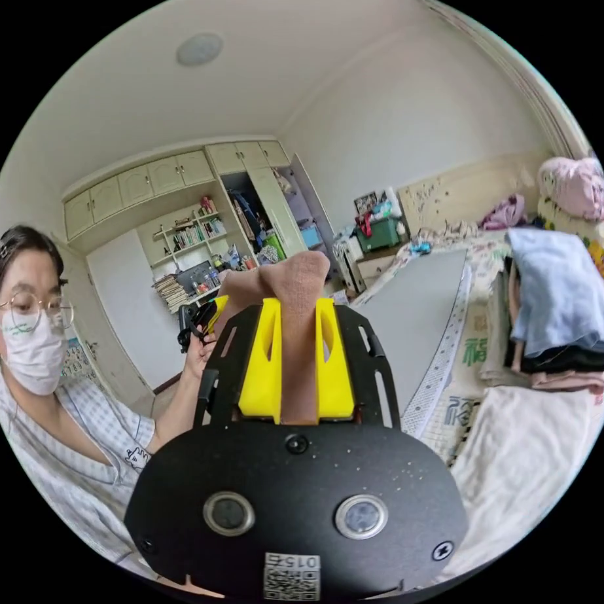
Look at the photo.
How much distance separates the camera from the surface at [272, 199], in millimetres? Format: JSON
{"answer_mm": 2682}
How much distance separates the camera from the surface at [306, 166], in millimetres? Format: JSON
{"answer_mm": 2706}
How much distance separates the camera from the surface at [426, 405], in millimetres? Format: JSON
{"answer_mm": 327}
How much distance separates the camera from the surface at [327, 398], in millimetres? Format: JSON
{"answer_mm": 62}
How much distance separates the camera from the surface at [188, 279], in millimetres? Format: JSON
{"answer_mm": 2364}
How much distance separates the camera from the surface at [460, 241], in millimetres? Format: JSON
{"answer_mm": 1253}
